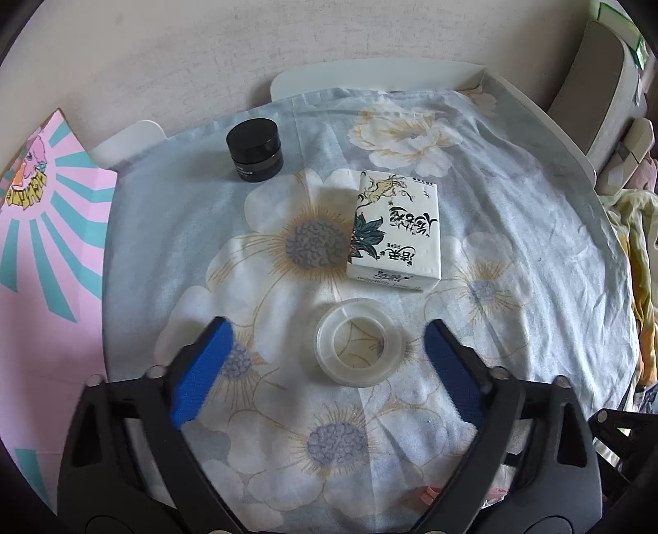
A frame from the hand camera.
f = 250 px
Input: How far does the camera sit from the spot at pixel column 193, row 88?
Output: 15 centimeters
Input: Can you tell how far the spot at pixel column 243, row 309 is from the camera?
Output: 12 centimeters
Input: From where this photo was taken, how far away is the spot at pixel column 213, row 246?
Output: 14 centimeters
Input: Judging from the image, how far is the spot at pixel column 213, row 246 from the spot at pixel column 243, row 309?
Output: 4 centimeters
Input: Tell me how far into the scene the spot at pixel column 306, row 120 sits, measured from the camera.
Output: 19 centimeters
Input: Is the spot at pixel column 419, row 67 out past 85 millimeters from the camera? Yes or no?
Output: yes
